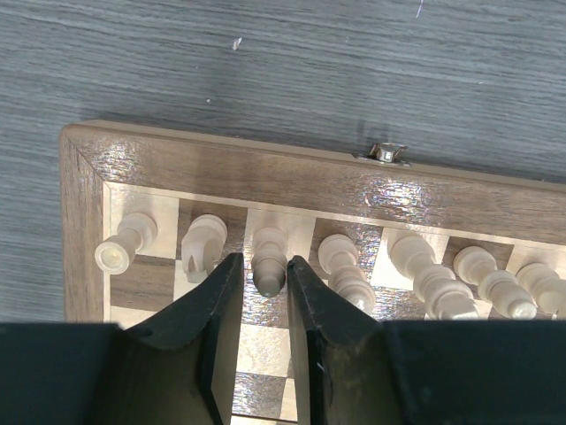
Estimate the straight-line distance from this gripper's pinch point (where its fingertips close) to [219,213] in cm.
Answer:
3.5

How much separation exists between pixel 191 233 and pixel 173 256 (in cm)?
2.9

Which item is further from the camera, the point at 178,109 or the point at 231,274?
the point at 178,109

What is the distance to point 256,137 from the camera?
0.184 metres

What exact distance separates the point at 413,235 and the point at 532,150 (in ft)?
0.247

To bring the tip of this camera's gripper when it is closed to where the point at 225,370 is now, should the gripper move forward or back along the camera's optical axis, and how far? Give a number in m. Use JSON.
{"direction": "back", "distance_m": 0.054}

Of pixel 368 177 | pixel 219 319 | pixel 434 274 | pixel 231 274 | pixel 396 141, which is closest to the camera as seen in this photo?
pixel 219 319

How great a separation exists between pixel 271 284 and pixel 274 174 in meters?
0.050

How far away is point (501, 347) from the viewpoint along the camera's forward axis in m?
0.033

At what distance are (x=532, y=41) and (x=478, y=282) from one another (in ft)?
0.360

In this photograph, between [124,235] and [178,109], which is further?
[178,109]

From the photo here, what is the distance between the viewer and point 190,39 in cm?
17.0

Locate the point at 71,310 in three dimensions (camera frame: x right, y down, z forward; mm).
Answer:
(-105, 48, 184)

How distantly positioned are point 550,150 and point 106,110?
0.214m

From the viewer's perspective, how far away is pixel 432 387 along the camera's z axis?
0.031 meters

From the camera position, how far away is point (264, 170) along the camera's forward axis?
0.164 m

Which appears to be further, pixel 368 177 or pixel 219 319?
pixel 368 177

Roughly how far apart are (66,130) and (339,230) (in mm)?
125

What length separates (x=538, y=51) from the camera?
6.83 inches

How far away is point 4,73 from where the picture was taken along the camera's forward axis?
0.567ft

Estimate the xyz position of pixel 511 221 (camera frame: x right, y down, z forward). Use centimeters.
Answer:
(10.2, 0.4, 17.2)

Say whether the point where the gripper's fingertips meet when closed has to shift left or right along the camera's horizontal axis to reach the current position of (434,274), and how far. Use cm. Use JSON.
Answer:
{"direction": "right", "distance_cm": 6.4}

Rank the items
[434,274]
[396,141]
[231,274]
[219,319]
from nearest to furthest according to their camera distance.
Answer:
1. [219,319]
2. [231,274]
3. [434,274]
4. [396,141]

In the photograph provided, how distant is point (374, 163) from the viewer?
169 mm

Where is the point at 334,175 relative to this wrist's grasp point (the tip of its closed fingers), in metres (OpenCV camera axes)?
(0.030, -0.036, 0.016)

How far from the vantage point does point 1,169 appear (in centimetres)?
18.7

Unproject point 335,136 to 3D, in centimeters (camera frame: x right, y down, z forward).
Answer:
(2.5, -3.6, 18.4)
